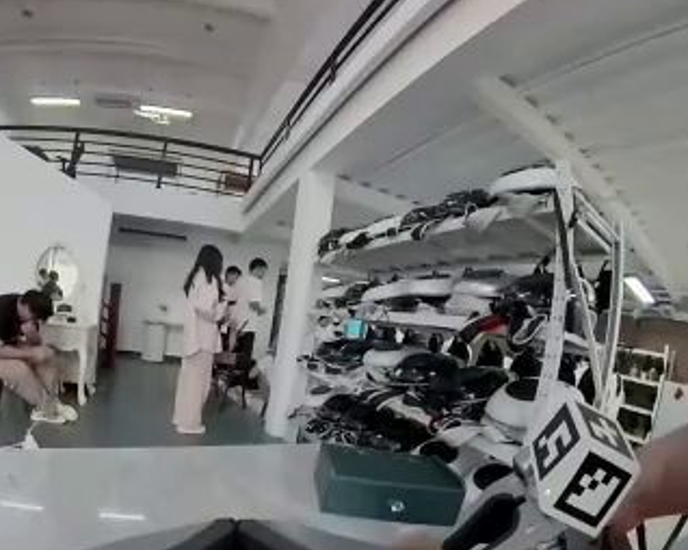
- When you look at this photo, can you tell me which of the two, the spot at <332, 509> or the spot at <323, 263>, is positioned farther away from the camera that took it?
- The spot at <323, 263>
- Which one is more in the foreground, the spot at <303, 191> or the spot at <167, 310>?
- The spot at <303, 191>
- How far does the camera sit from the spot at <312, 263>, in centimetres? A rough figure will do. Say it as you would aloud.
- Two hundred ninety centimetres
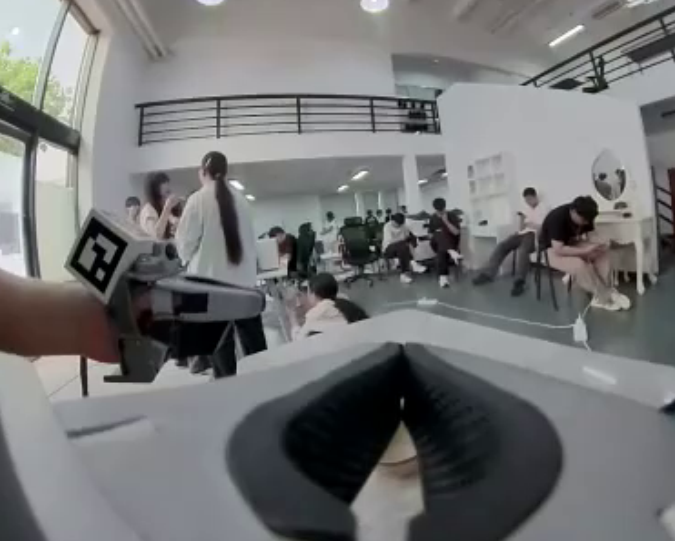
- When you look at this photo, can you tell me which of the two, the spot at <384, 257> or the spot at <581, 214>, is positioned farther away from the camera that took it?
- The spot at <384, 257>
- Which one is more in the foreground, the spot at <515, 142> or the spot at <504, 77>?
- The spot at <515, 142>
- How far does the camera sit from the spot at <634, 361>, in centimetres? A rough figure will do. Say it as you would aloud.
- Thirty-eight centimetres
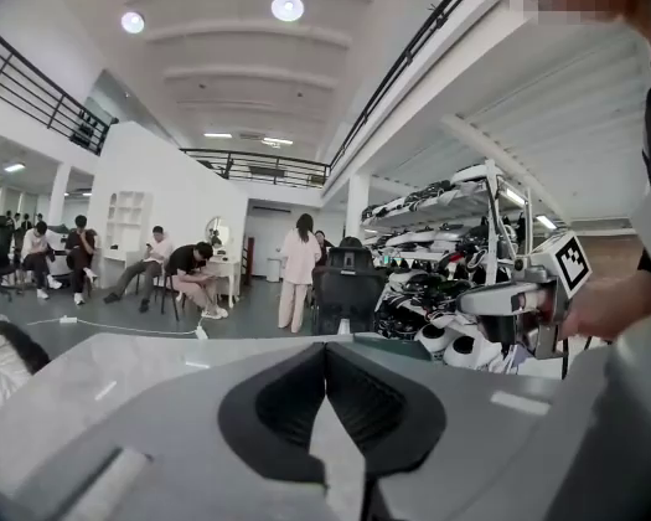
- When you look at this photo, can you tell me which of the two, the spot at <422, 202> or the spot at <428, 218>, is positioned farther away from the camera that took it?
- The spot at <428, 218>
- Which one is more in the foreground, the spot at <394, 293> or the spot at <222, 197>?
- The spot at <394, 293>
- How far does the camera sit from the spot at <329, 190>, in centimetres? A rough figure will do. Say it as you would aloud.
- Four hundred forty-nine centimetres
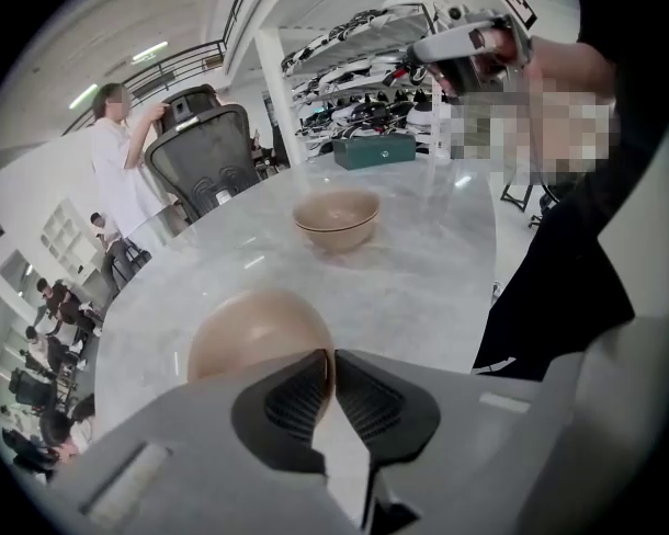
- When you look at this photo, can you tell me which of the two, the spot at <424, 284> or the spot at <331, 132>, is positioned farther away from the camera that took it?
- The spot at <331, 132>
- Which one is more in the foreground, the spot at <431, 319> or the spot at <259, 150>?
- The spot at <431, 319>
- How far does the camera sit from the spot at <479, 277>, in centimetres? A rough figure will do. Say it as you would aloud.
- Seventeen centimetres
